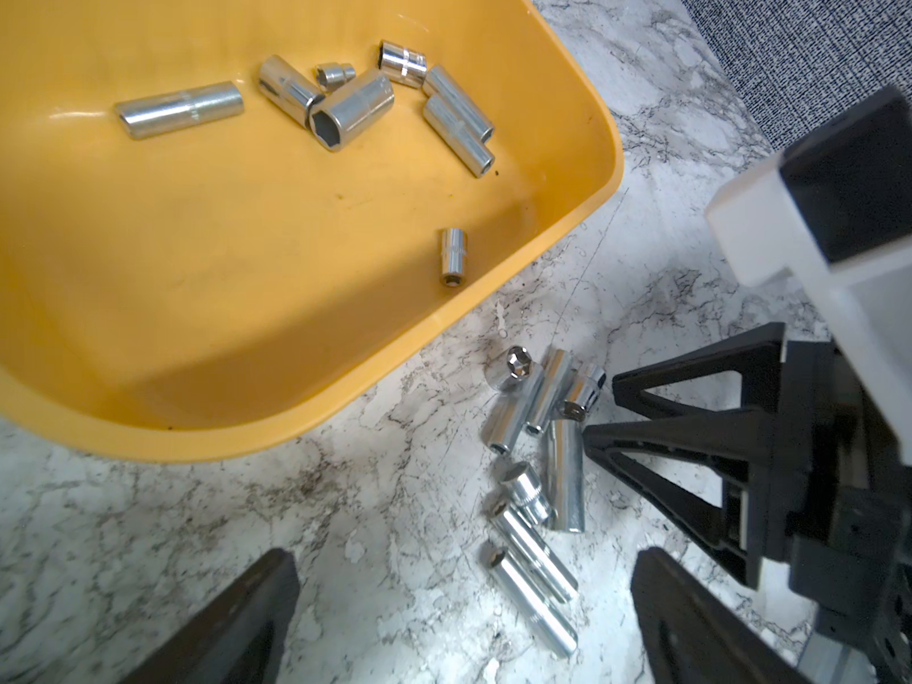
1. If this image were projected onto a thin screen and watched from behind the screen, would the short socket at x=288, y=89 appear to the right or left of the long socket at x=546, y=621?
right
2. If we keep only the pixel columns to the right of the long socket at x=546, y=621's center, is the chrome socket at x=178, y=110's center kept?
no
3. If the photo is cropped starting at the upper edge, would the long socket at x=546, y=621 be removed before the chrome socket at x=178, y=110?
no
